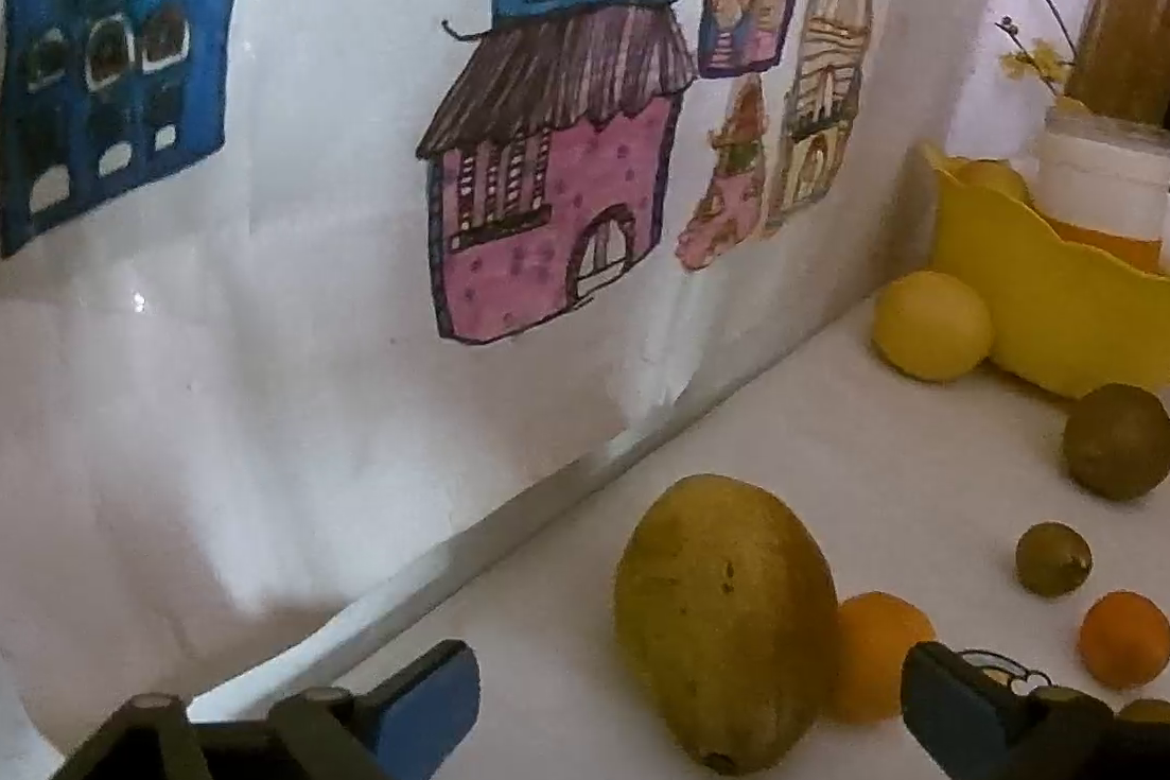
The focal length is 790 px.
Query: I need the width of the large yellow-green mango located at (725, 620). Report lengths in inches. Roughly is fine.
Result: Best guess: 2 inches.
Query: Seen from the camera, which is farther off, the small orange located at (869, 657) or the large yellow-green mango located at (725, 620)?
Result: The small orange is further away.
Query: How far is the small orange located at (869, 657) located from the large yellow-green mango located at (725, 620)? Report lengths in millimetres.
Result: roughly 48 millimetres
